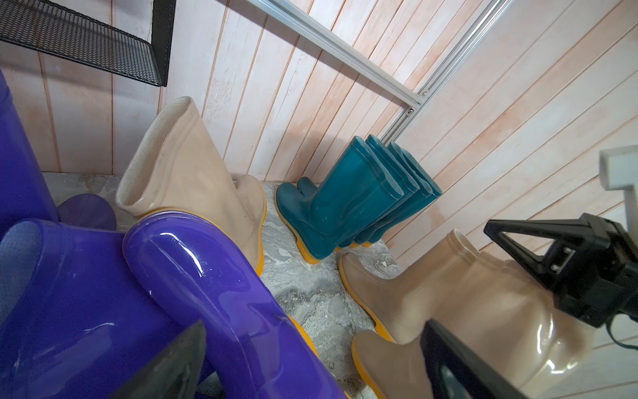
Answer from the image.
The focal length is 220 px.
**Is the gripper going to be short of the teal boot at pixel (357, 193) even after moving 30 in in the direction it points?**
no

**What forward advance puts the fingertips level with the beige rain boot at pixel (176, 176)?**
around 15.1 cm

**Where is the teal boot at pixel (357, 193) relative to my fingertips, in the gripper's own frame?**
9.1 cm to the right, then 10.1 cm down, then 35.5 cm forward

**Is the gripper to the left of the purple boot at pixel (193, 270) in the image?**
no

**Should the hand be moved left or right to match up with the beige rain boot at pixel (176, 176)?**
left

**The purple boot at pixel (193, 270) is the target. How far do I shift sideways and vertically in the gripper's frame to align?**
10.9 cm to the left, then 5.5 cm down

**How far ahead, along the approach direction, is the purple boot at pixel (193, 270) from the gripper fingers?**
around 9.4 cm

